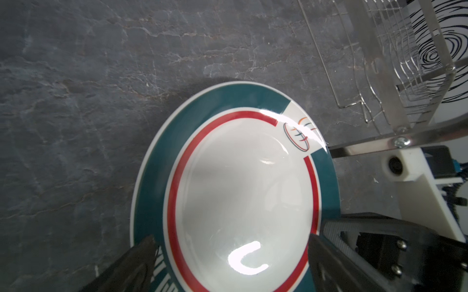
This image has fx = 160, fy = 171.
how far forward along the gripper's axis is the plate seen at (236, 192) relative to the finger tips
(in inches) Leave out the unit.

2.0

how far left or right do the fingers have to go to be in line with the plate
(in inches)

right by 0.2

